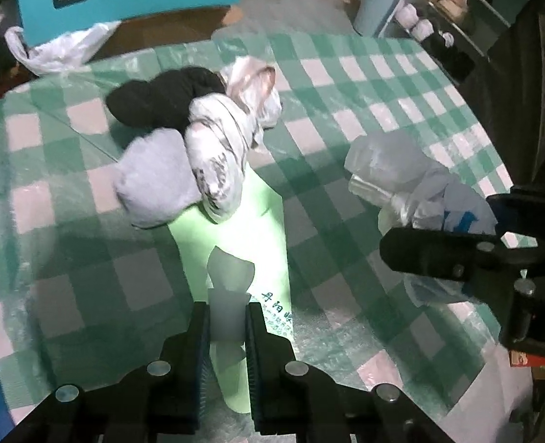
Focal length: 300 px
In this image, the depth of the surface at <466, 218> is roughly 4.0 in.
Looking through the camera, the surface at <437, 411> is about 7.4 in away.
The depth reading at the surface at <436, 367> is 8.1 in.
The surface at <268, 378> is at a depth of 3.0 in.
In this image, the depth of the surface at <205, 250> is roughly 7.7 in.
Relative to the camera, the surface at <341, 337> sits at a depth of 8.0 in.
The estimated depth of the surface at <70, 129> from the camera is 7.2 in.
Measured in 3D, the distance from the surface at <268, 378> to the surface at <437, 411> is 8.5 in.
